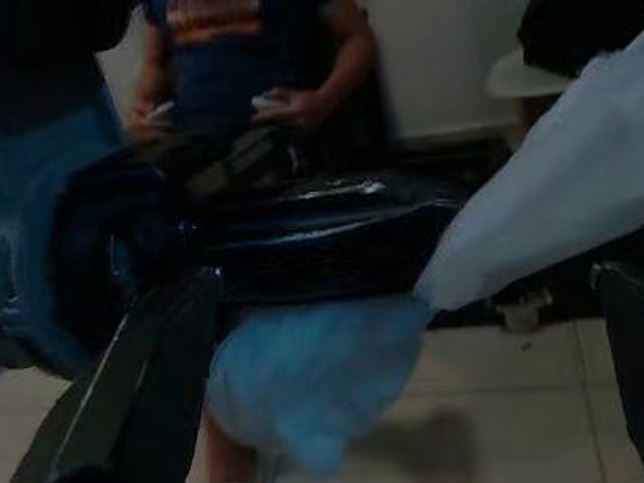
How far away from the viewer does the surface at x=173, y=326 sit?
9cm.
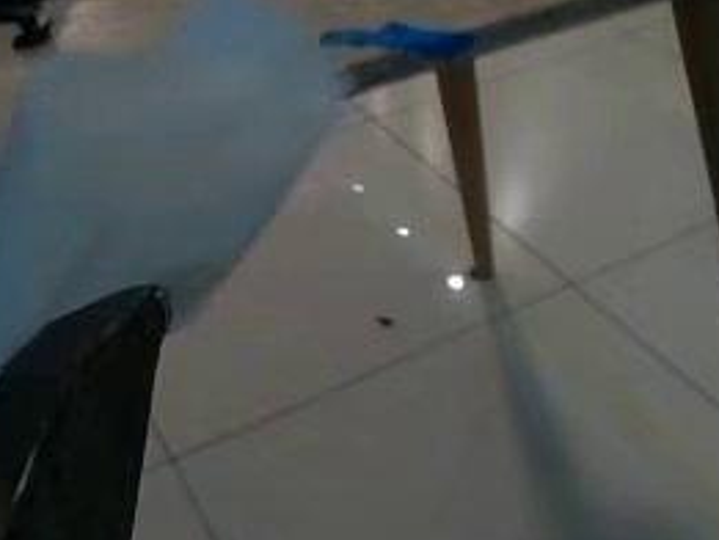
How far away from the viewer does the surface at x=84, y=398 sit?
9cm.
